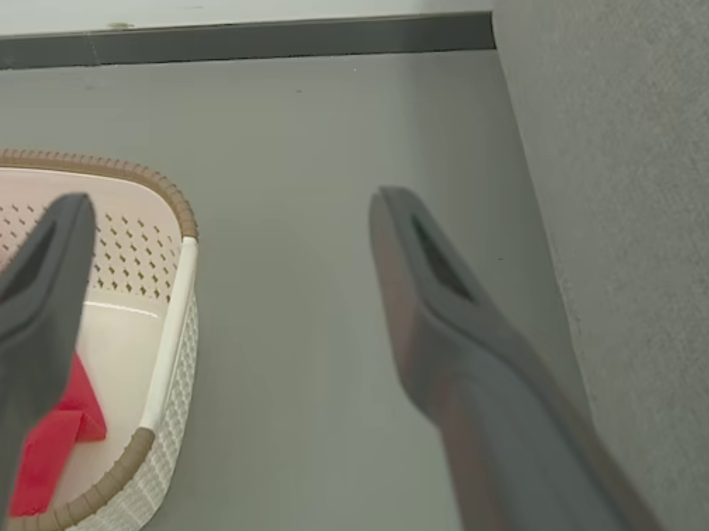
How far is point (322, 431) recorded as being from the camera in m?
0.502

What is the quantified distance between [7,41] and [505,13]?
1.601 feet

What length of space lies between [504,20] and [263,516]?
0.380 metres

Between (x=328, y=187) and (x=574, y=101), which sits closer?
(x=574, y=101)

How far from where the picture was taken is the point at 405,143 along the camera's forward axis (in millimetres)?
638

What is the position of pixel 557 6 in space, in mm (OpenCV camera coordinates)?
(111, -145, 407)

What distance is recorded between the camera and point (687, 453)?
29.5 cm

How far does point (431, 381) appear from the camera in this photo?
91 mm

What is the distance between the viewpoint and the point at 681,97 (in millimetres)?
295

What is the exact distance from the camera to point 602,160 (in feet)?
1.161

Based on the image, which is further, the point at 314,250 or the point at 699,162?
the point at 314,250

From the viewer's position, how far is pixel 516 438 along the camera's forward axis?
0.253 ft

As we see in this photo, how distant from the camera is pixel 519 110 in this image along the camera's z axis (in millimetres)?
495

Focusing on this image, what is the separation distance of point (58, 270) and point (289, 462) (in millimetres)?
425

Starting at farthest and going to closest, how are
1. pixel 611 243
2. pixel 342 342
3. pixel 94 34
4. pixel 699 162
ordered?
1. pixel 94 34
2. pixel 342 342
3. pixel 611 243
4. pixel 699 162

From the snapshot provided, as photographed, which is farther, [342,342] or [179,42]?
[179,42]

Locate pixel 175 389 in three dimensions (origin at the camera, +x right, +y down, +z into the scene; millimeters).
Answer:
(-99, 70, 393)

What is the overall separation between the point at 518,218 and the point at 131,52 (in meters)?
0.403

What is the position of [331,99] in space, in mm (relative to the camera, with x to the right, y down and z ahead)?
(-20, -159, 667)

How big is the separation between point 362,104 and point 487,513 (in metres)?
0.612

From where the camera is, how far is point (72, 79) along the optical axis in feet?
2.240

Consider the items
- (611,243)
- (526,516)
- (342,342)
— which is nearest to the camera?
(526,516)

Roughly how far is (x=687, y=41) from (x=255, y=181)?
38.4cm
